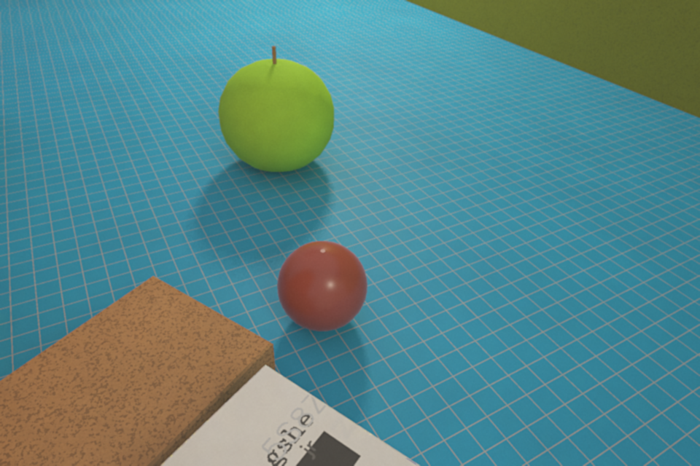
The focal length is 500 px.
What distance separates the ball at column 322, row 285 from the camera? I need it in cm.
around 20.0 cm
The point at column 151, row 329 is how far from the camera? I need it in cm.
around 17.9 cm
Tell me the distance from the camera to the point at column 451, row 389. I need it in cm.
around 20.3 cm
